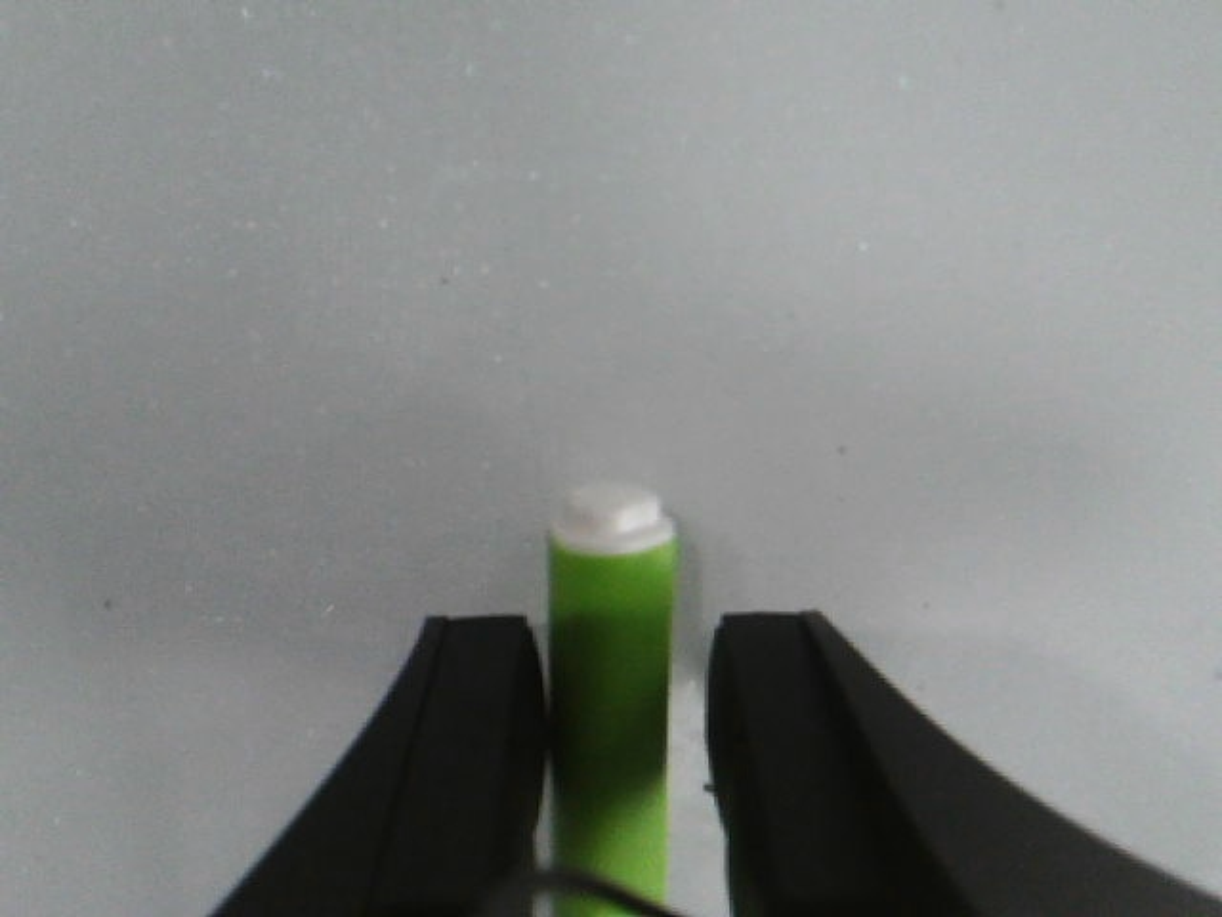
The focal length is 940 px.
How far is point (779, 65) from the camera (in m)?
0.112
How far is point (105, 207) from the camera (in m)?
0.113
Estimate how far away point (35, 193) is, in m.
0.112
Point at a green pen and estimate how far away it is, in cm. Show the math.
Pixel: (613, 553)
Edge pixels: (601, 876), (615, 484)
Size in the image = √((615 - 601)² + (876 - 484)²) = 392 px
Real size ≈ 5.1 cm
Depth = focal length × real size / size in the image = 940 × 5.1 / 392 = 12.2 cm
